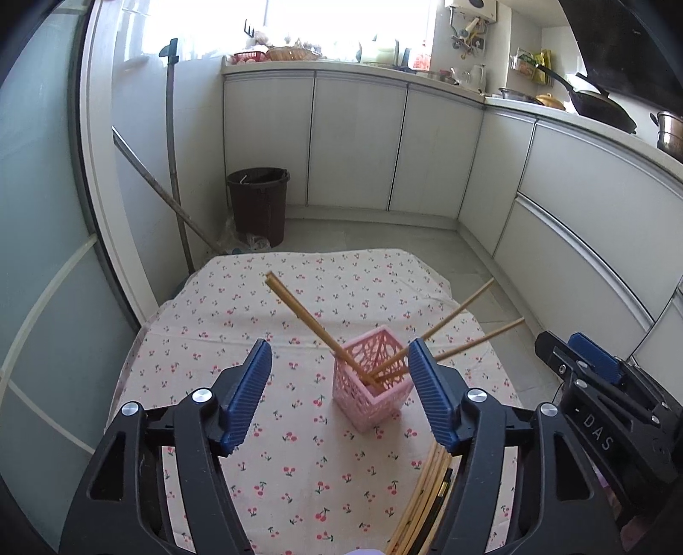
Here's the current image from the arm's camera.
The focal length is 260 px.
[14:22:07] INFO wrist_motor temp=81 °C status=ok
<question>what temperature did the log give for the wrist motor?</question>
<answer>the log put the wrist motor at 81 °C.</answer>
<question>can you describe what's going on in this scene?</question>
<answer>a black gripper with blue pads is over a table covered in a cherry-print cloth, where a pink holder has some thin sticks in it and more sticks lie nearby. behind the table is a kitchen with pale cabinets, a dark bin on the floor and pans on the counter.</answer>
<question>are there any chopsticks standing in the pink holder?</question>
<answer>yes, a few chopstick-like sticks are leaning in it.</answer>
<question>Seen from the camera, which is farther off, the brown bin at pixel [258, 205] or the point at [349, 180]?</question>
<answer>The farther one is the point at [349, 180].</answer>
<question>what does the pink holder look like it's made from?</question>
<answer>plastic, by the look of it</answer>
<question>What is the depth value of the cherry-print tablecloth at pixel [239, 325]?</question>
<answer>I'd say 0.406 metres.</answer>
